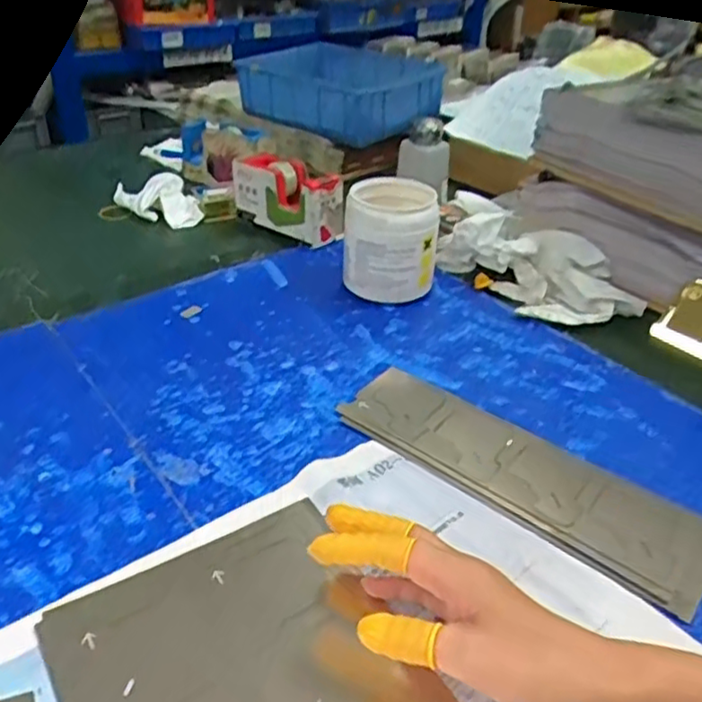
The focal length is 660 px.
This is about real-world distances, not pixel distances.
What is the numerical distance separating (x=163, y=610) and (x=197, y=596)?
20 mm

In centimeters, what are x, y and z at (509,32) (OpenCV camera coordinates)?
(55.7, -111.9, 232.8)

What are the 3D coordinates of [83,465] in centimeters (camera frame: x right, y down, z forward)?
(-19.6, 8.4, 48.5)

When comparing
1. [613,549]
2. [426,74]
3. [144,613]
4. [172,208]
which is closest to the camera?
[144,613]

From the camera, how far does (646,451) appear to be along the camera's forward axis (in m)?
0.52

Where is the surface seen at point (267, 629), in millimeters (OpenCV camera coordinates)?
(-48, 161, 383)

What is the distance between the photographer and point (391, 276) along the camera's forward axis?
660 mm

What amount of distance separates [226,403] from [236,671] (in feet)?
0.76

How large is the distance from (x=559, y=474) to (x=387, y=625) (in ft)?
0.70

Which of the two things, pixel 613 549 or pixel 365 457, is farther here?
pixel 365 457

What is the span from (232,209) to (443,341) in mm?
357

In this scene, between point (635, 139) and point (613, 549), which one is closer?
point (613, 549)

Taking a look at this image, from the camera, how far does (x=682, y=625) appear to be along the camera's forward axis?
1.300ft

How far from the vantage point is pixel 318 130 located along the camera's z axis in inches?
36.50

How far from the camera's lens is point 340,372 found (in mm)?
587

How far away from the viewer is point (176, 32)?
186.7cm

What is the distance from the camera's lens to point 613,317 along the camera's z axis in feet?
2.19

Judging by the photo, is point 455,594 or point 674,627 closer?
point 455,594

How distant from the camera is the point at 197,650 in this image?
0.36 m

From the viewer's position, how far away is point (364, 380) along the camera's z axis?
581mm

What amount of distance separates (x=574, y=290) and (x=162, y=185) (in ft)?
1.68

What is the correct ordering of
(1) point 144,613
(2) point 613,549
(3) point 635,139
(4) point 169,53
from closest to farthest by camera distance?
1. (1) point 144,613
2. (2) point 613,549
3. (3) point 635,139
4. (4) point 169,53

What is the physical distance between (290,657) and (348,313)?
0.37 meters
